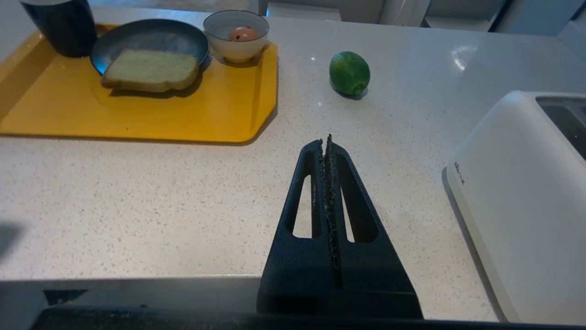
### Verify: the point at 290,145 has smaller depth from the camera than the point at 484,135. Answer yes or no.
no

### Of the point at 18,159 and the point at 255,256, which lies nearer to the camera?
point at 255,256

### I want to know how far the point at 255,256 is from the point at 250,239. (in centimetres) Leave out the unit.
2.2

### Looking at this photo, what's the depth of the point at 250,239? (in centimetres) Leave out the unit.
34.7

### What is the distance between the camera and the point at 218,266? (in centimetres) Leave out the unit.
32.4

